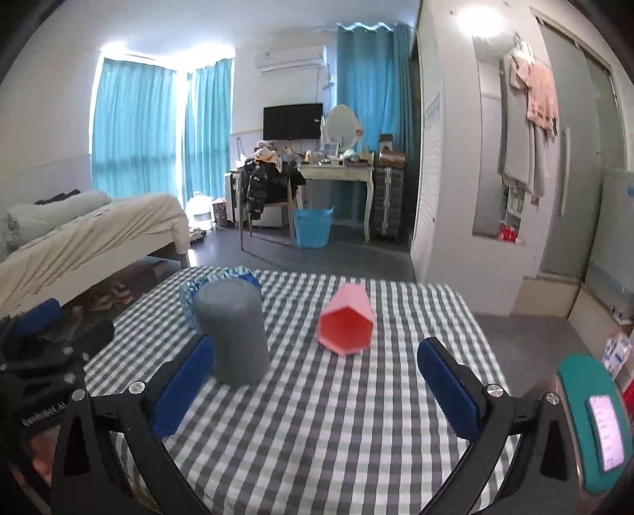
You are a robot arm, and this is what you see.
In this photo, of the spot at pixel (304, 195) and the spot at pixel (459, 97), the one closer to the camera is the spot at pixel (459, 97).
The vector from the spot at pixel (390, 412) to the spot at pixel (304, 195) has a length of 265.2 cm.
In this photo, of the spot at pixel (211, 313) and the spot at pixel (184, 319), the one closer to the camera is the spot at pixel (211, 313).
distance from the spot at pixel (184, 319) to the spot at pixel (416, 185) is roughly 232.1 cm
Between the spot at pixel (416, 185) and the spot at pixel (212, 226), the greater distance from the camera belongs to the spot at pixel (212, 226).
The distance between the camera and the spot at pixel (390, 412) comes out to 20.1 cm.
